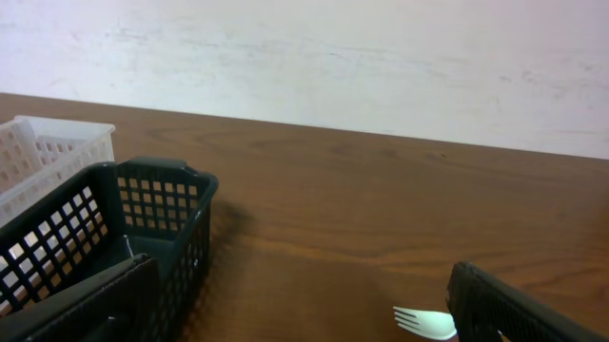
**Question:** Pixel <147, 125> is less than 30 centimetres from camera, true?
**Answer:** no

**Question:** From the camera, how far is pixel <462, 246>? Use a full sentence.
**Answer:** Pixel <462, 246> is at a depth of 35.4 centimetres.

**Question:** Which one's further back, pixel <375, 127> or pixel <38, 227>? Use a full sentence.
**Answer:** Of the pair pixel <375, 127> and pixel <38, 227>, the one farther out is pixel <375, 127>.

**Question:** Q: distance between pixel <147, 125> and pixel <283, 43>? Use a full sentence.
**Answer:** Measured in 3D, the distance from pixel <147, 125> to pixel <283, 43> is 29.5 centimetres.

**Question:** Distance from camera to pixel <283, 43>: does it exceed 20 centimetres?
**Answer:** yes

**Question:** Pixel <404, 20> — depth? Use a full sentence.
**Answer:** The camera sees pixel <404, 20> at a depth of 48.4 centimetres.

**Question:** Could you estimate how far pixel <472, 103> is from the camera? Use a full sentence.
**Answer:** The range from the camera to pixel <472, 103> is 54.3 centimetres.

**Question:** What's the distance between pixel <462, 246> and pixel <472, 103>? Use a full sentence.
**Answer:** The direct distance between pixel <462, 246> and pixel <472, 103> works out to 30.4 centimetres.

